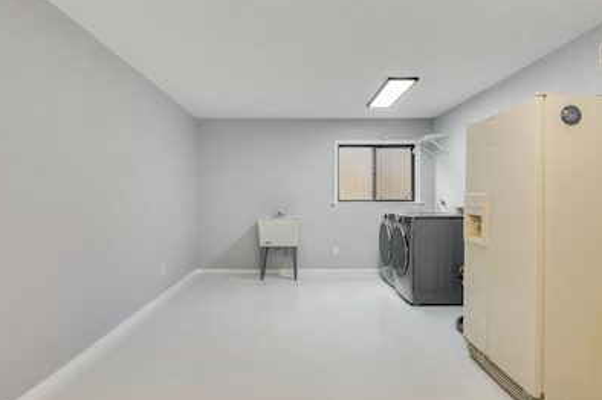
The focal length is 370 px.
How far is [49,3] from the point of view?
7.39 feet

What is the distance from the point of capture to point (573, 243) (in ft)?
6.45

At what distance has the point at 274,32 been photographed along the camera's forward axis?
8.48 ft

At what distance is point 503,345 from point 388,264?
260 centimetres

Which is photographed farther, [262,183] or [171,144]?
[262,183]

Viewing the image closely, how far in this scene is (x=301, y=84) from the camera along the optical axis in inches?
151

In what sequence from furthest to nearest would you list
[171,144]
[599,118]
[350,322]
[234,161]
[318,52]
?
[234,161]
[171,144]
[350,322]
[318,52]
[599,118]

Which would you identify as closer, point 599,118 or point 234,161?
point 599,118

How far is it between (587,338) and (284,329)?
2.20 m

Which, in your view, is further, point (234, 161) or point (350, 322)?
point (234, 161)

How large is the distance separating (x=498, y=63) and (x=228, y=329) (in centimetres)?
335

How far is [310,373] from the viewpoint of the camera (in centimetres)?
250

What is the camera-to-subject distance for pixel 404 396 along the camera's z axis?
221cm

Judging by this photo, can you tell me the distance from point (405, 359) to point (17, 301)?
2469mm

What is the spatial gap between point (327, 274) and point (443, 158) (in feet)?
7.79

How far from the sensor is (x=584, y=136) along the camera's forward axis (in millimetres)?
1953

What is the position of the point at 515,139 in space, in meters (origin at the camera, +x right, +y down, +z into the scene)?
(1.25, -0.35, 2.17)

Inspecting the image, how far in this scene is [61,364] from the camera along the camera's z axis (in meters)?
2.40

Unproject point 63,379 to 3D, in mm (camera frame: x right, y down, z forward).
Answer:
(-1502, 1137, 2381)

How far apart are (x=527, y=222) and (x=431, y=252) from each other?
6.79ft

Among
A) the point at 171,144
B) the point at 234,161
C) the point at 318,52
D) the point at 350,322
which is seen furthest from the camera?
the point at 234,161

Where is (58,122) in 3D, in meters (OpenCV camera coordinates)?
(-1.54, -0.49, 2.38)

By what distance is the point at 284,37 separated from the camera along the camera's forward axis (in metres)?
2.66
